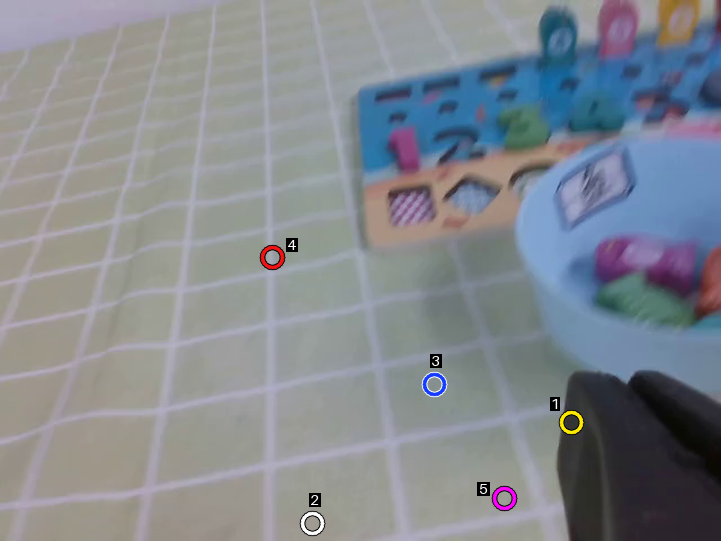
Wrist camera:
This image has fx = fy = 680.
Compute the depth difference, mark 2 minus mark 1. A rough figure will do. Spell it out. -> One hundred forty-one millimetres
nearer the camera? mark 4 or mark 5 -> Mark 5
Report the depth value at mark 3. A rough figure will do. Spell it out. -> Two hundred ninety-three millimetres
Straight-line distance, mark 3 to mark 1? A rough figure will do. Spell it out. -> One hundred ninety-three millimetres
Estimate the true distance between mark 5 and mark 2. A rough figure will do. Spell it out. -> Sixty-nine millimetres
